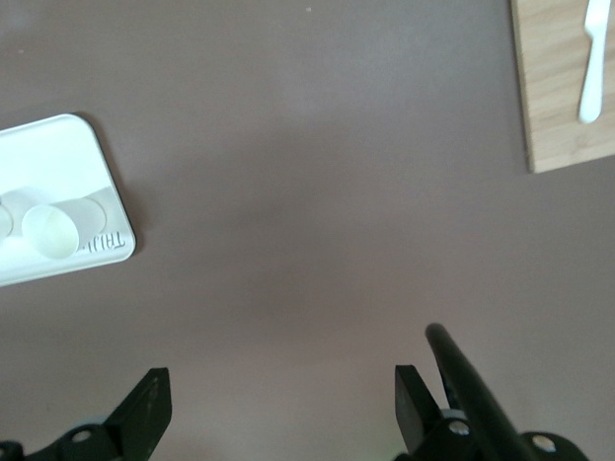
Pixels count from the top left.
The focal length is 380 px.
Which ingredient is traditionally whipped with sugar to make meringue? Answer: Egg whites
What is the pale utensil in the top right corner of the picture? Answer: A knife
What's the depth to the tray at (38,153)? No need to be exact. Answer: Approx. 54 centimetres
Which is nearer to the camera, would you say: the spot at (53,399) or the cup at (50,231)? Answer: The cup at (50,231)
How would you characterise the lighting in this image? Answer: Fairly dim, with soft reflections
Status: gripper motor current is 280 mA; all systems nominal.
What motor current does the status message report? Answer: 280 mA
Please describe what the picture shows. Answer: The picture shows a plain brownish-grey surface with a white tray holding pale cylindrical objects on the left, a light utensil on a wooden board at the upper right, and black gripper parts along the bottom edge.
